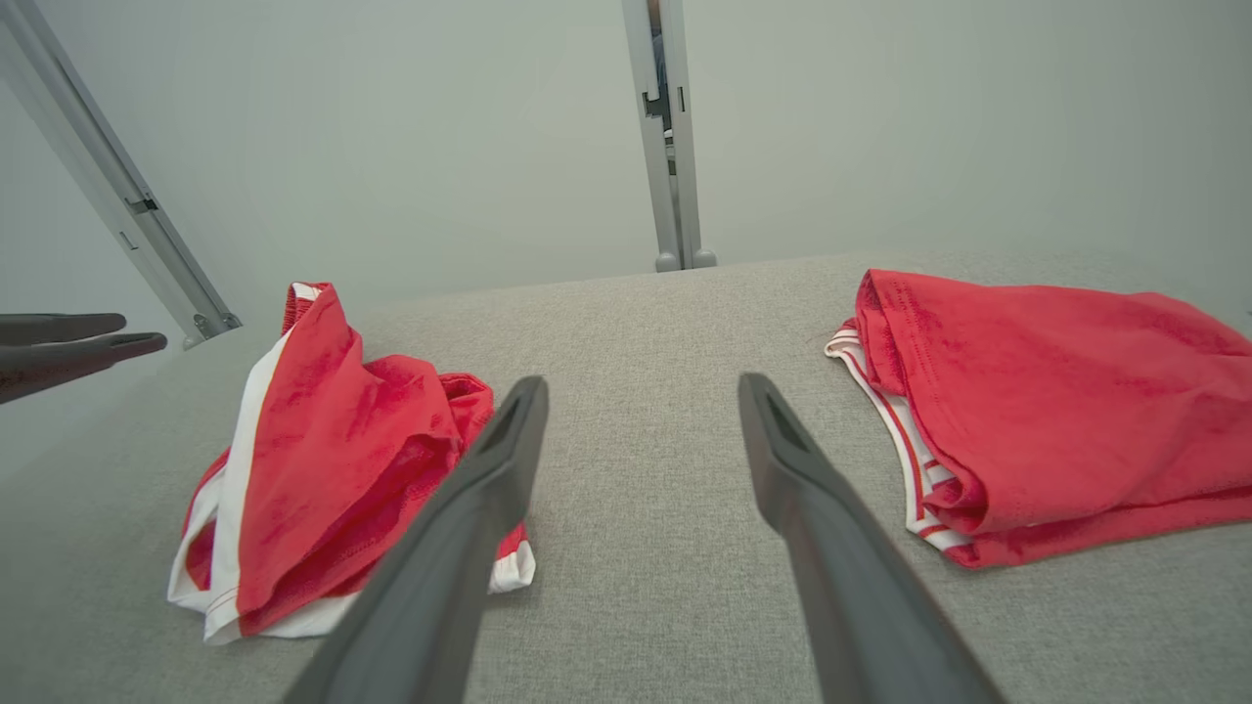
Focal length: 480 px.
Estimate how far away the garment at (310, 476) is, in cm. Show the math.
True size ≈ 19.0 cm
Endpoints: (206, 640), (387, 357)
Apparent size = √((387 - 206)² + (640 - 357)²) = 336 px
Depth = focal length · true size / apparent size = 480 · 19.0 / 336 = 27.1 cm
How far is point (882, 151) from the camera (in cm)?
72.9
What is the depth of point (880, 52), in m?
0.66
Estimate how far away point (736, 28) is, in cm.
67.3
